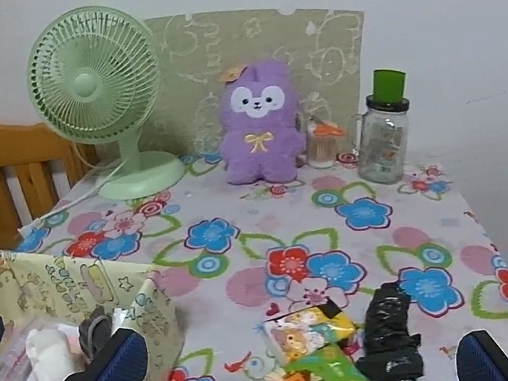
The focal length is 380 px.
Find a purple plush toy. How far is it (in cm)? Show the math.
Position in the image: (261, 143)
Edges: (221, 123), (294, 120)
Size in pixels = sqrt((294 - 221)^2 + (123 - 120)^2) = 73 px
Physical size ≈ 12.4 cm
Distance = focal length * physical size / size in pixels = 380 * 12.4 / 73 = 64.5 cm
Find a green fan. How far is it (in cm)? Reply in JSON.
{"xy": [93, 71], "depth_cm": 43.5}
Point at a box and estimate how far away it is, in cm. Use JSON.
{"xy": [18, 286], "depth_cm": 31.3}
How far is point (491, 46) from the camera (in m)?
0.623
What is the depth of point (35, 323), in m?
0.324
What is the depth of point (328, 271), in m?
0.438
